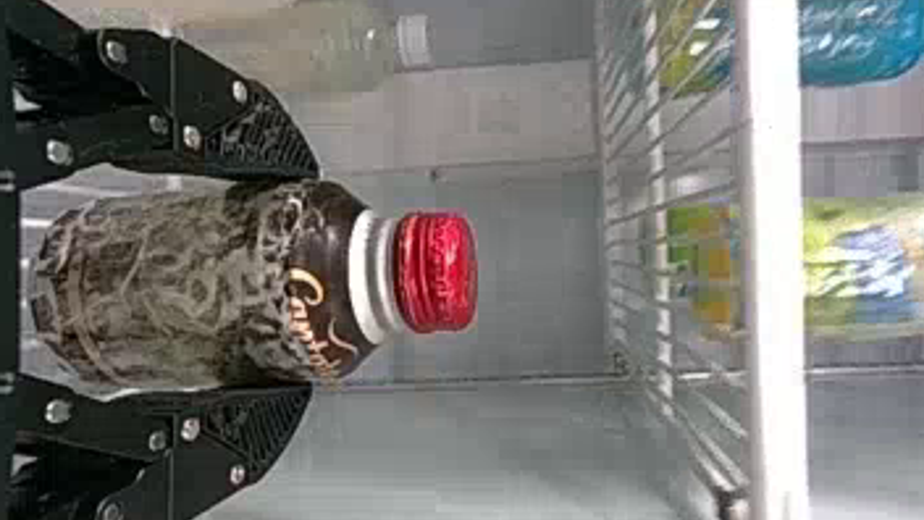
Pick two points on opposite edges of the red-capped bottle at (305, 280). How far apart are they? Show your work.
Real span ≈ 13.8 cm
Opposite edges: (32, 300), (477, 268)
Apparent span = √((477 - 32)² + (300 - 268)²) = 446 px
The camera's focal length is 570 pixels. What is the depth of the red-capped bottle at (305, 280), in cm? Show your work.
Depth = focal length × real span / apparent span = 570 × 13.8 / 446 = 17.6 cm
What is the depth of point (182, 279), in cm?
17.1
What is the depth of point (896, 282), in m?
0.206
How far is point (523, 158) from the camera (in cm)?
49.7
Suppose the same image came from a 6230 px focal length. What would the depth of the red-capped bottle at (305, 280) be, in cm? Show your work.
Depth = focal length × real span / apparent span = 6230 × 13.8 / 446 = 192.8 cm
